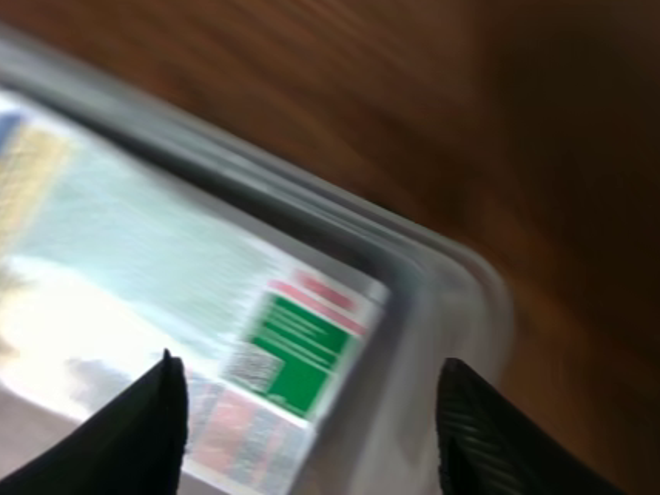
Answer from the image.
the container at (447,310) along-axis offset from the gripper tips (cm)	13
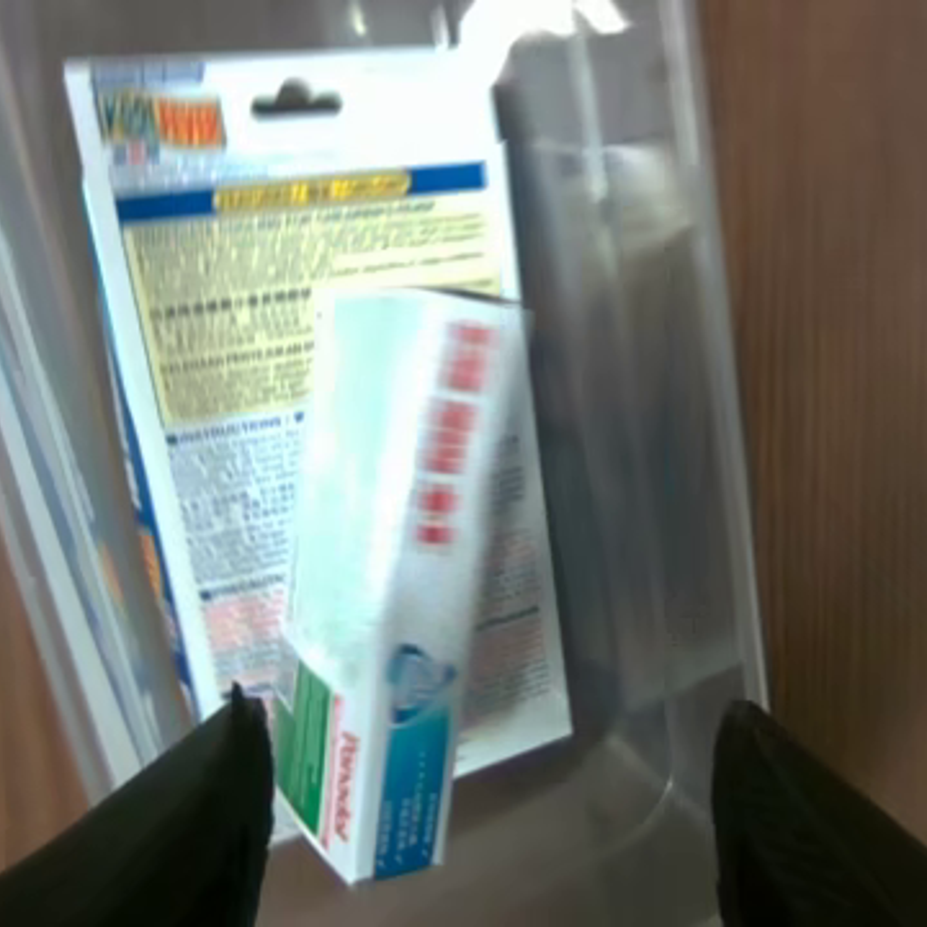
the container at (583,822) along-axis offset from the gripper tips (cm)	14
